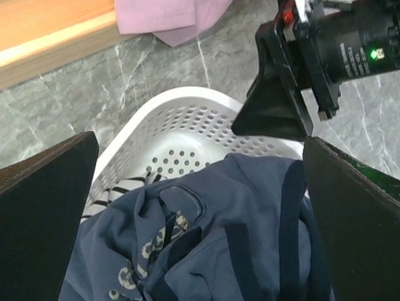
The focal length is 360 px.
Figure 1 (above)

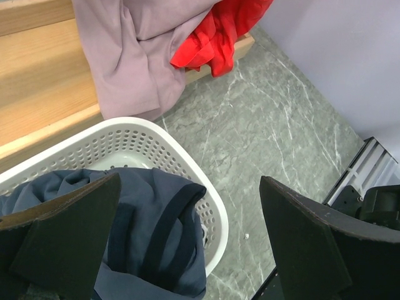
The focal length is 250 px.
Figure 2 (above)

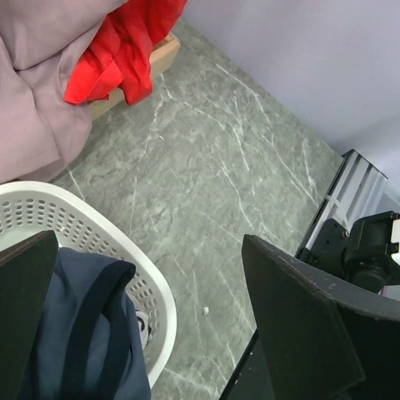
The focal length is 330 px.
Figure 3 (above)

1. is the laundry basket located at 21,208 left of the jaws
Yes
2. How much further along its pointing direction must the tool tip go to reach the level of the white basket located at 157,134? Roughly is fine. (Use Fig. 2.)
Roughly 6 inches.
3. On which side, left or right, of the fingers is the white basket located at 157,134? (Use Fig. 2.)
Left, as far as I can tell.
